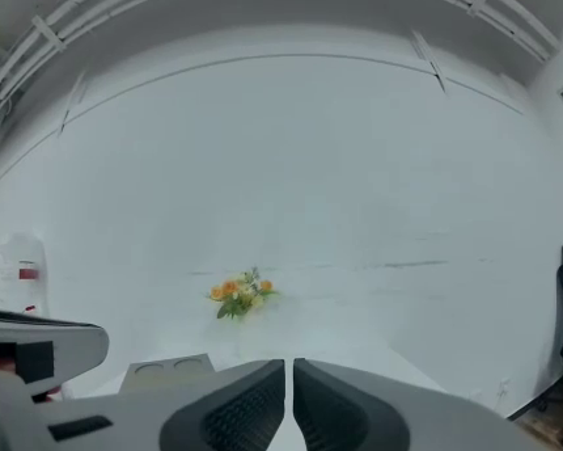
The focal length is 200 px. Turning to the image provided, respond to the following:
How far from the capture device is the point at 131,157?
2.651 feet

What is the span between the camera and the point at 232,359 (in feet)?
1.829

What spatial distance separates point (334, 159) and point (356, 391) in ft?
2.544

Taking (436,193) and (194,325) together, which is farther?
(436,193)

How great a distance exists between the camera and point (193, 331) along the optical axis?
2.042 feet

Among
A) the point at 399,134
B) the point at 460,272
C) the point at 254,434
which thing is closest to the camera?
the point at 254,434

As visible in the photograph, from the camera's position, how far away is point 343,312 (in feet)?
2.022

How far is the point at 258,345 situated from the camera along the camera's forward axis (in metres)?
0.603

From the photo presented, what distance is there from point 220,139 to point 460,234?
105.7 cm

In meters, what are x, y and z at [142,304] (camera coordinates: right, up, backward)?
(-0.562, -0.292, -0.654)

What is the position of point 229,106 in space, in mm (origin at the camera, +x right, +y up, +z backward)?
(-225, 526, -827)

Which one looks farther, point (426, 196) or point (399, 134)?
point (399, 134)

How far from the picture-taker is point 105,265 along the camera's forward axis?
0.702 m

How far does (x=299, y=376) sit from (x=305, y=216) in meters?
0.630

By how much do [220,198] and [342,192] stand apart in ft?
1.462

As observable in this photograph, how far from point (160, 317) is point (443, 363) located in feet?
3.805

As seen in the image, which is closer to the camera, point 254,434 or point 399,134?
point 254,434

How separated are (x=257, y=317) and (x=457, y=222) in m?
0.894

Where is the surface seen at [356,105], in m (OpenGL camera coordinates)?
(0.319, 0.536, -0.801)

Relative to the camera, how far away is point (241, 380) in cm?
6.9

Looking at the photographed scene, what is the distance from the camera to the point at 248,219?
2.316ft

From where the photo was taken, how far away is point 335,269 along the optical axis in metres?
0.652

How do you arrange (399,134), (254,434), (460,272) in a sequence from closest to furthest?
(254,434)
(460,272)
(399,134)
